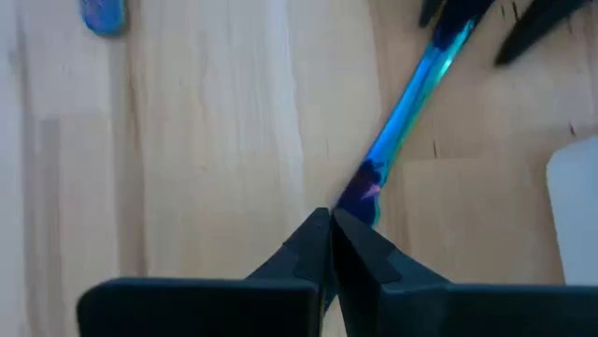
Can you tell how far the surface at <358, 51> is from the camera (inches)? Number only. 5.5
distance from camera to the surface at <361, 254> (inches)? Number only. 2.7
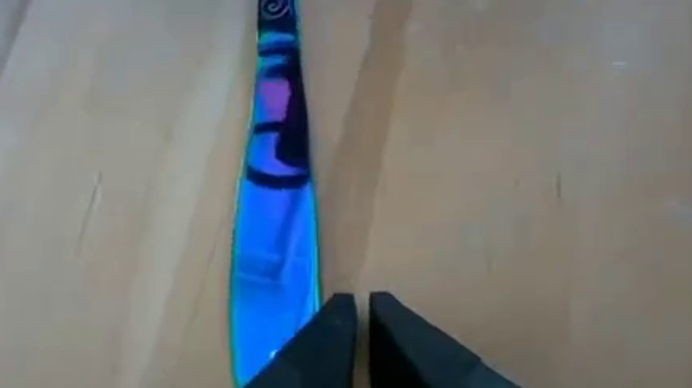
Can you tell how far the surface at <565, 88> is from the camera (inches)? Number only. 4.5
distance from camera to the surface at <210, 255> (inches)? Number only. 4.4
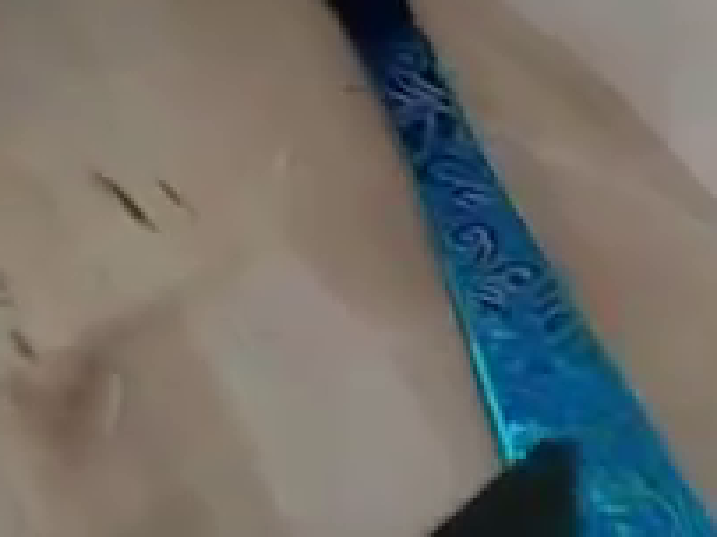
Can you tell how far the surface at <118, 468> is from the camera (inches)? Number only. 5.6
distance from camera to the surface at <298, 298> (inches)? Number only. 6.1
